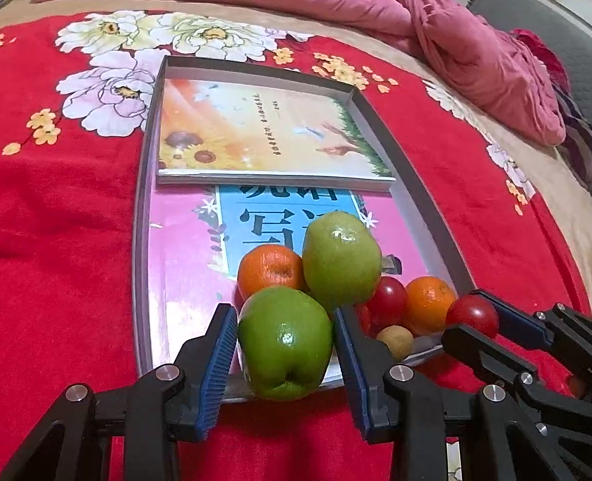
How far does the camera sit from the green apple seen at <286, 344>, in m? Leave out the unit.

0.107

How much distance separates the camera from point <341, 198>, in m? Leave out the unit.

0.257

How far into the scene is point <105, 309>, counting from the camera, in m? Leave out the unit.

0.149

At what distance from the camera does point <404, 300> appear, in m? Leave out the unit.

0.188

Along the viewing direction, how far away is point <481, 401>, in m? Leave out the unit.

0.064

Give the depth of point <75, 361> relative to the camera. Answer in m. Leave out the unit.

0.126

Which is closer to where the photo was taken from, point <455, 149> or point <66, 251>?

point <66, 251>

